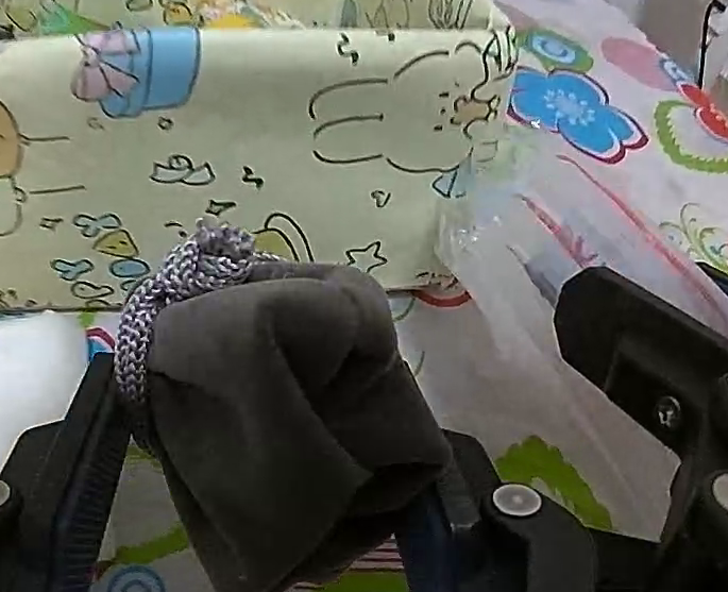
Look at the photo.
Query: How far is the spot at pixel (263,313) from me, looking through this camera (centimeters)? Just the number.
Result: 7.8
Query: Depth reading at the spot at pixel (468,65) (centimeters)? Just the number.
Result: 15.1
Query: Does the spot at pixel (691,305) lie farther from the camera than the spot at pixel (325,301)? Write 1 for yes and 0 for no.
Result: 1
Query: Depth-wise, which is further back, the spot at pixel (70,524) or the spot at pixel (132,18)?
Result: spot at pixel (132,18)
